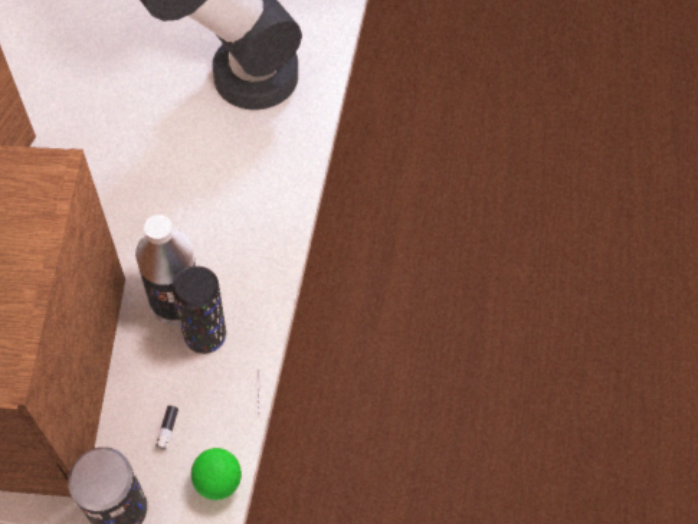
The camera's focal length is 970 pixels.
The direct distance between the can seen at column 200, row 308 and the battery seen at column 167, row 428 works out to 0.155 m.
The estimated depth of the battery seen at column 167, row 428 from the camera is 1.108 m.
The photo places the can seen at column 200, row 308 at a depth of 1.061 m.
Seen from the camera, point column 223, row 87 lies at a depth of 1.332 m.
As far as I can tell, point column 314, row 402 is 2.092 m from the camera.
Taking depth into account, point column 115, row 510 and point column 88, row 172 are 0.350 m apart.
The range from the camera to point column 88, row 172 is 0.995 m.
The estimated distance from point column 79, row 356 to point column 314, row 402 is 1.120 m.
